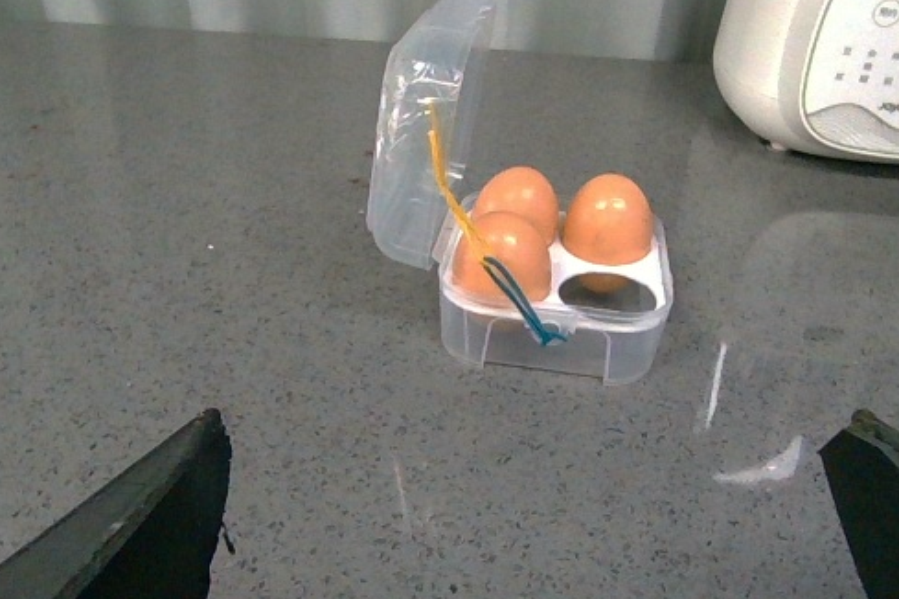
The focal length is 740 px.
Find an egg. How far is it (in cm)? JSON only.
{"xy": [519, 190], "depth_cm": 33.1}
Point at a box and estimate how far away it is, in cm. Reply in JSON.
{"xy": [613, 331], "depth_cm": 29.2}
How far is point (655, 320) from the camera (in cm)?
29.7
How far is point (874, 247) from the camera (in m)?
0.426
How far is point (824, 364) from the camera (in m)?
0.329
